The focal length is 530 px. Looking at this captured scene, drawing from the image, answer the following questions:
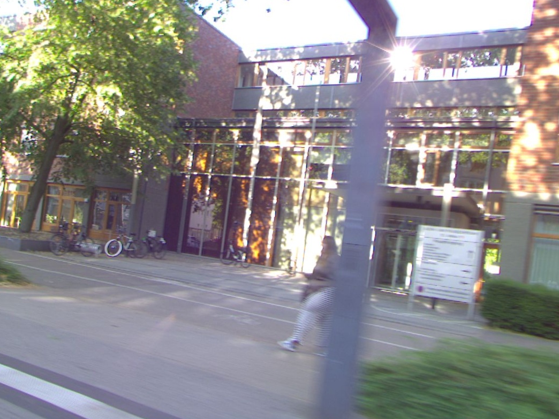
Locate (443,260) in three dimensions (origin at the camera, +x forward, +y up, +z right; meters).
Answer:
(14.26, -1.30, 4.26)

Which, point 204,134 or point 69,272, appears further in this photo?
point 204,134

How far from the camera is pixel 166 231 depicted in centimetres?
2986

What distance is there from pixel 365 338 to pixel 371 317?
0.16 meters

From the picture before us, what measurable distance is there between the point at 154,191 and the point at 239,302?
58.8 ft

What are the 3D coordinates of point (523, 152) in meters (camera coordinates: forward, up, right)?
(14.66, 1.42, 6.40)

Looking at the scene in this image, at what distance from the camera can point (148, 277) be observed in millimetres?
14677

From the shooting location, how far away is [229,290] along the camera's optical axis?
13971 mm

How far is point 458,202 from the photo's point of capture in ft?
63.9

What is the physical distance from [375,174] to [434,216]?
17.9m

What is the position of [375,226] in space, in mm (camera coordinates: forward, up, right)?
(3701, -117, 651)

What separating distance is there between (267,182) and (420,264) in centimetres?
1851

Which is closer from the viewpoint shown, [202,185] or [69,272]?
[69,272]

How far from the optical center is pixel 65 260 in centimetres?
1658

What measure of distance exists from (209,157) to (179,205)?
15.4ft

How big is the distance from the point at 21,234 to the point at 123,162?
637 centimetres

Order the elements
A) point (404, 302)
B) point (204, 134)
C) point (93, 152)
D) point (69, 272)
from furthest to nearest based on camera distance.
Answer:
1. point (204, 134)
2. point (93, 152)
3. point (404, 302)
4. point (69, 272)

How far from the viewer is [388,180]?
3.76m

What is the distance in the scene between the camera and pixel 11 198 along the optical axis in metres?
32.9

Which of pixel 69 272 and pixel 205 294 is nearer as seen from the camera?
pixel 205 294

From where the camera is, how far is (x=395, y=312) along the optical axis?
13.8 meters

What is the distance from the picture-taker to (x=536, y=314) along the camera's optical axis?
40.3ft

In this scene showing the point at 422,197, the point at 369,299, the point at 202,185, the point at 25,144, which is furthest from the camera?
the point at 202,185
